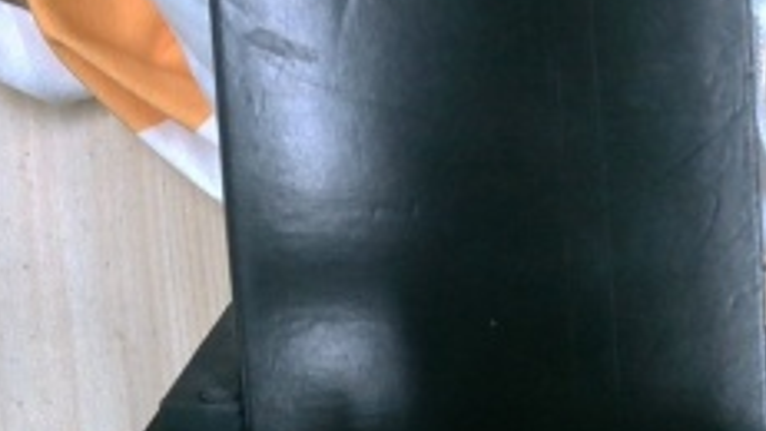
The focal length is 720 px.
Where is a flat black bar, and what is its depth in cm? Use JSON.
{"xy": [492, 227], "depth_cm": 6.8}
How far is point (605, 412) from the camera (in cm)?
6.9
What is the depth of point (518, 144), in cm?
6.8
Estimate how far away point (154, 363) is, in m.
0.226
